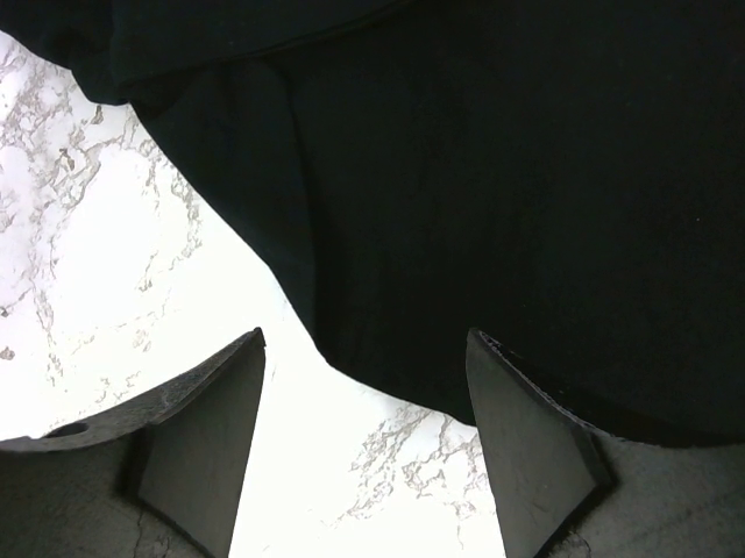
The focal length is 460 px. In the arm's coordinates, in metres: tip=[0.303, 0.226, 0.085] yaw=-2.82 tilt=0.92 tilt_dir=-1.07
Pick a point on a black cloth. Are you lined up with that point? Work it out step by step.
Black cloth: pixel (513, 169)
Going straight down, the gripper lands at: (397, 328)
Gap right in the picture: about 0.055 m
Gap up in the picture: about 0.072 m
Picture right, in the arm's axes = (cos(yaw), sin(yaw)) = (cos(-2.82), sin(-2.82)) = (-0.949, -0.316)
Picture up, in the arm's axes = (-sin(yaw), cos(yaw)) = (0.316, -0.949)
Move = gap right * picture right + gap up * picture up = 0.055 * (-0.949, -0.316) + 0.072 * (0.316, -0.949) = (-0.029, -0.086) m
New position = tip + move = (0.303, 0.226) + (-0.029, -0.086) = (0.274, 0.140) m
Distance to move = sqrt((-0.029)^2 + (-0.086)^2) = 0.091 m
Lined up (within 0.02 m)? 0.091 >= 0.02, so no
